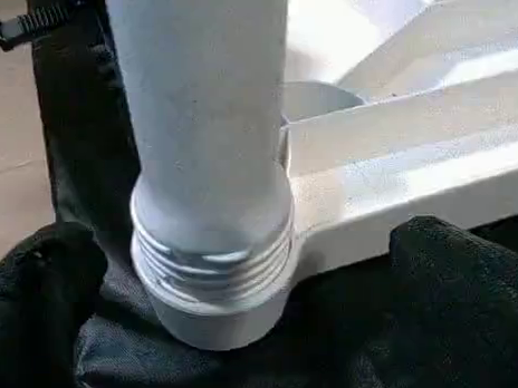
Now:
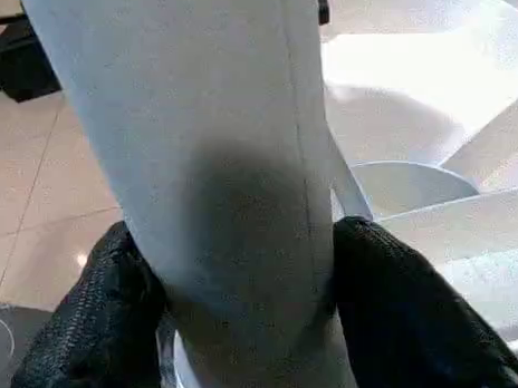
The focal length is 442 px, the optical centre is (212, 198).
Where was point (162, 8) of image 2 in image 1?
out of view
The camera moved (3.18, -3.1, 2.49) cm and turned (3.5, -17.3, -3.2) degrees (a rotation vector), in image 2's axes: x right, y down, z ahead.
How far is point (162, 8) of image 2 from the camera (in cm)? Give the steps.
Same point in image 1: out of view, so can't triangulate
Estimated depth ≈ 5.5 cm
